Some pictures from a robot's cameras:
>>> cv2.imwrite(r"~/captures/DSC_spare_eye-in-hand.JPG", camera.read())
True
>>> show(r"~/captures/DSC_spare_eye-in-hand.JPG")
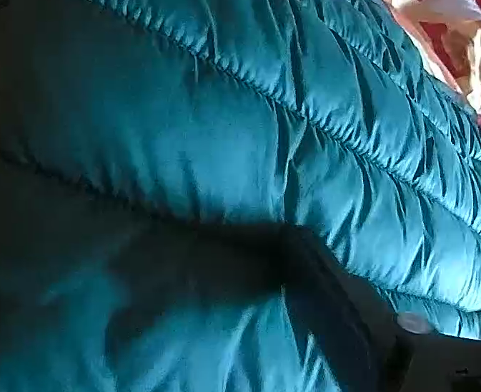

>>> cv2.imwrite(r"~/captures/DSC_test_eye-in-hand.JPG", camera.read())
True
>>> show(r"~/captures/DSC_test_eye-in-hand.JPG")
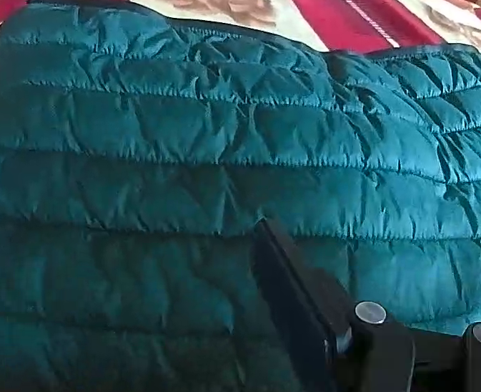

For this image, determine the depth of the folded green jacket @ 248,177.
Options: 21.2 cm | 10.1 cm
21.2 cm

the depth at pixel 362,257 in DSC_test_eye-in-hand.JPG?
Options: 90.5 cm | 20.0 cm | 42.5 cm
20.0 cm

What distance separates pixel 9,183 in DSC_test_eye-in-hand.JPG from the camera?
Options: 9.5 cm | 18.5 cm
18.5 cm

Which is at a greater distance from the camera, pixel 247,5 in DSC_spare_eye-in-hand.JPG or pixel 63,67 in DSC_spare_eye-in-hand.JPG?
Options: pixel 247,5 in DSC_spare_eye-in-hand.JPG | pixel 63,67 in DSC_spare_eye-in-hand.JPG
pixel 247,5 in DSC_spare_eye-in-hand.JPG

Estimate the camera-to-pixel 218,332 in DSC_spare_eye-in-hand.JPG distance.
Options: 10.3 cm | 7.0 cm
10.3 cm

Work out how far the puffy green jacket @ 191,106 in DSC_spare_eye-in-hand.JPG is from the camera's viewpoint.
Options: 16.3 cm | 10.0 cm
10.0 cm

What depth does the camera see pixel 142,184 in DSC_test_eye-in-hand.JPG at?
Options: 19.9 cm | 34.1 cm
19.9 cm

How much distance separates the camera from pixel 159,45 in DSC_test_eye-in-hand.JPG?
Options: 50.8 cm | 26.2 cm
26.2 cm

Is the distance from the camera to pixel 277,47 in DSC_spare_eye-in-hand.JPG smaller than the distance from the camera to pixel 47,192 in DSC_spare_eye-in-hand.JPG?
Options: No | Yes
No

